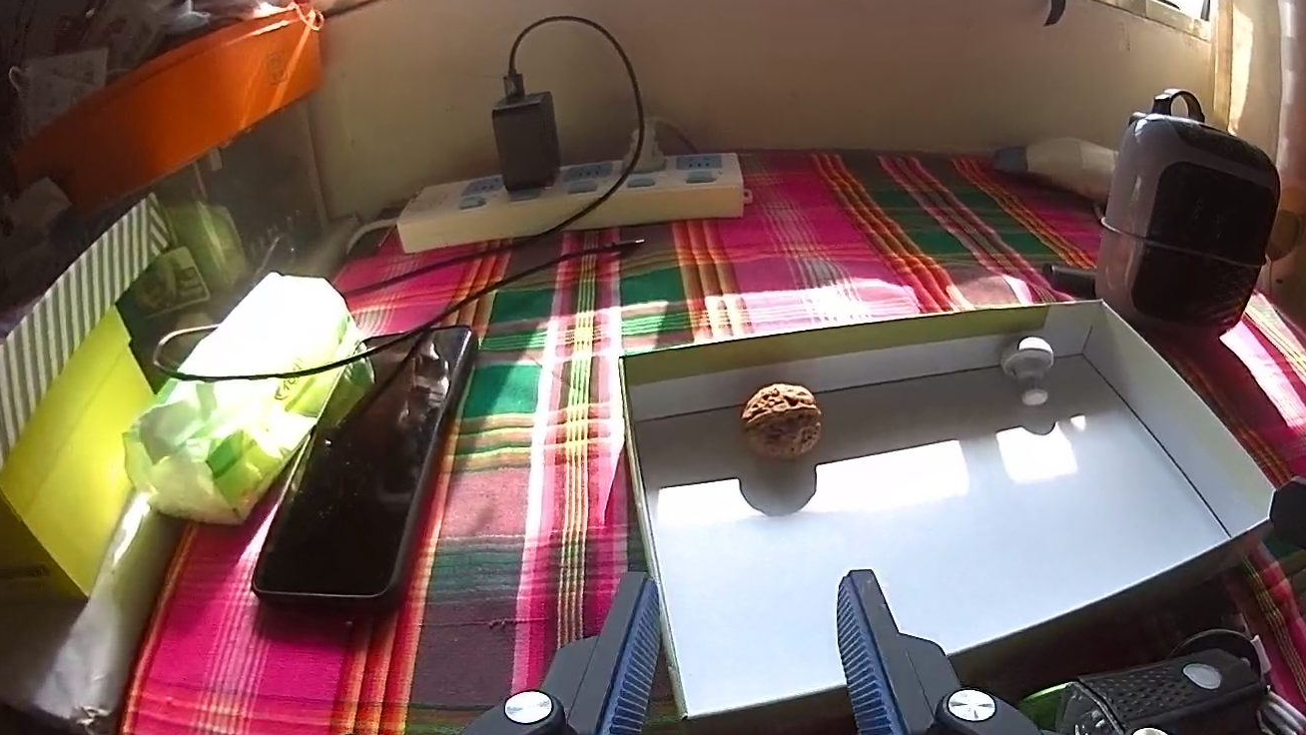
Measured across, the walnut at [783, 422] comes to 1.2 inches.
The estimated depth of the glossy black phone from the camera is 7.8 inches.
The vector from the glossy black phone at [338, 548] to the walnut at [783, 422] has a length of 7.1 inches.
